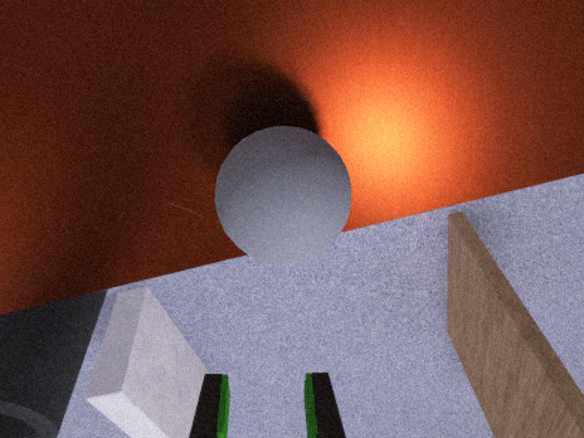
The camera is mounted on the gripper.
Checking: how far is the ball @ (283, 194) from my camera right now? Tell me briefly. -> Around 0.145 meters.
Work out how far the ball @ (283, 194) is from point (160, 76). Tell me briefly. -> Looks like 0.073 meters.
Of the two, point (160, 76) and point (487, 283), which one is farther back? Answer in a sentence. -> I think point (487, 283).
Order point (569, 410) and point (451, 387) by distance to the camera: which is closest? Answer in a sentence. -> Point (569, 410) is nearer.
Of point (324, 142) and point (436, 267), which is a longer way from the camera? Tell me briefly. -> point (436, 267)
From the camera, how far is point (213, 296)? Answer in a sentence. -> It's 1.548 meters away.
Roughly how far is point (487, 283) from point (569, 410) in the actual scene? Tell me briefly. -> About 0.380 meters, straight-line.
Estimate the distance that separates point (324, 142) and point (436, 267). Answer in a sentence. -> It's about 1.498 meters.
